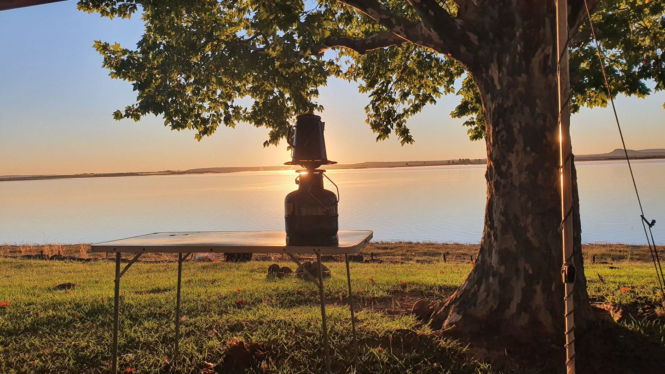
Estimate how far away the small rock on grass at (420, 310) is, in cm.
565.6
